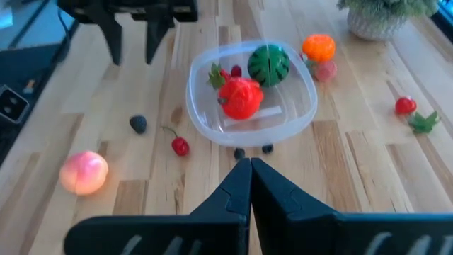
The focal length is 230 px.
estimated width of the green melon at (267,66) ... 0.060 metres.
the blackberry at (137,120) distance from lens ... 0.335 metres.
